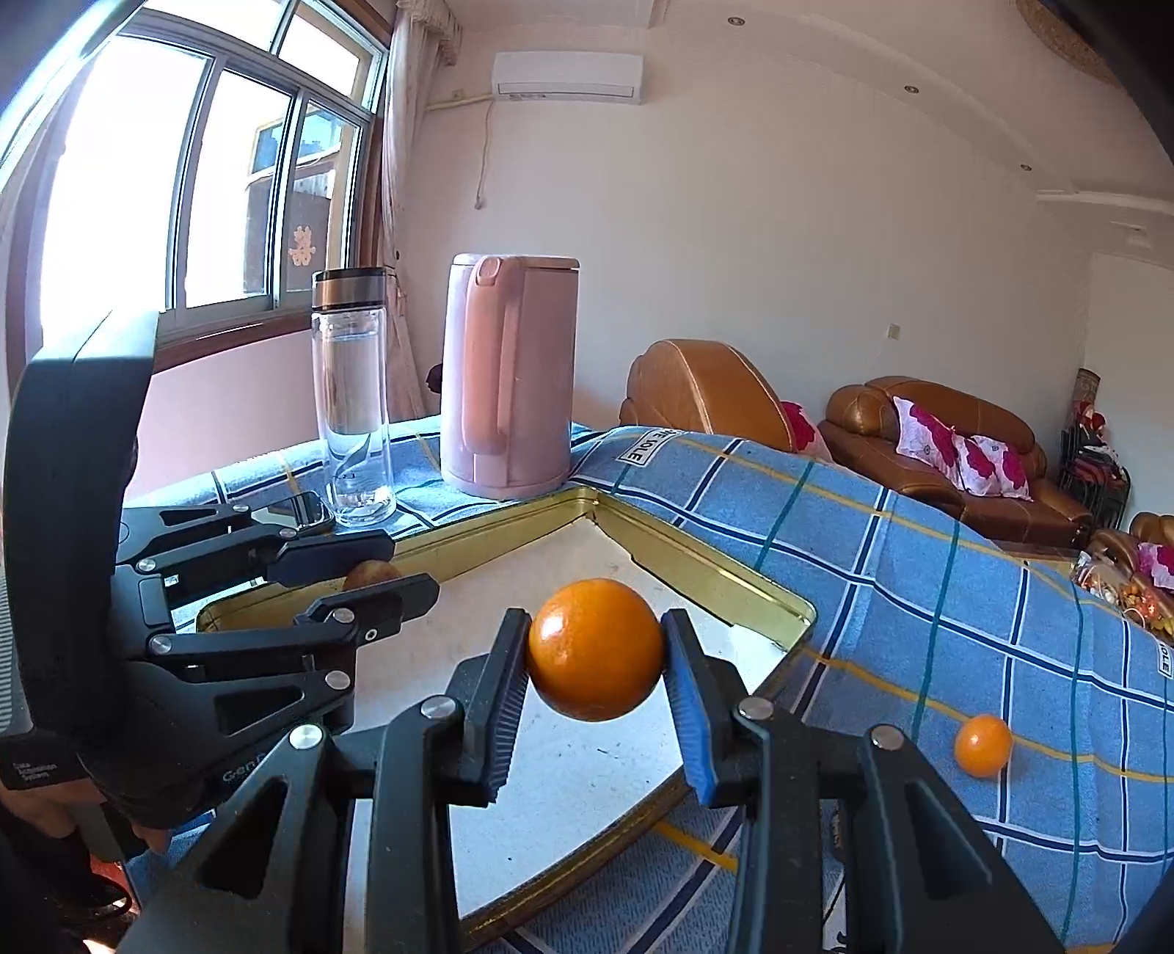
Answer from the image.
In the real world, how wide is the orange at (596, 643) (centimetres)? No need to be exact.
about 3 cm
